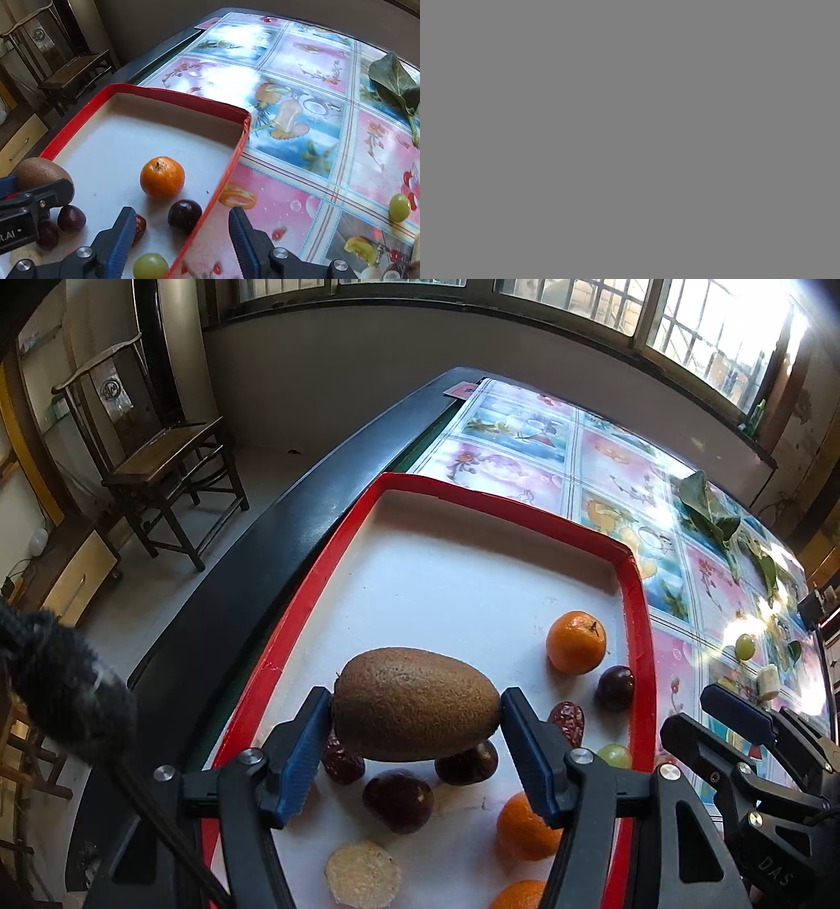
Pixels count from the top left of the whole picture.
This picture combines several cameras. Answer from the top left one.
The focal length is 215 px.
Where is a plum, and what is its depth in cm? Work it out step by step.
Position in the image: (185, 217)
Endpoints: (176, 228), (192, 200)
Size in pixels = sqrt((192 - 176)^2 + (228 - 200)^2) = 32 px
True size: about 2.3 cm
Depth = focal length * true size / size in pixels = 215 * 2.3 / 32 = 15.5 cm
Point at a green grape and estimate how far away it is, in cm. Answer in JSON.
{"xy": [150, 268], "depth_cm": 13.0}
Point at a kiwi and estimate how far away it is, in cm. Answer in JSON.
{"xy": [42, 173], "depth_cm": 14.9}
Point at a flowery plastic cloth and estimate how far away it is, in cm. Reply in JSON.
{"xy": [306, 103], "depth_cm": 21.9}
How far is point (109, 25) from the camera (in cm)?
155.5
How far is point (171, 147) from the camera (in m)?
0.216
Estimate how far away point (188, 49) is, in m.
0.354
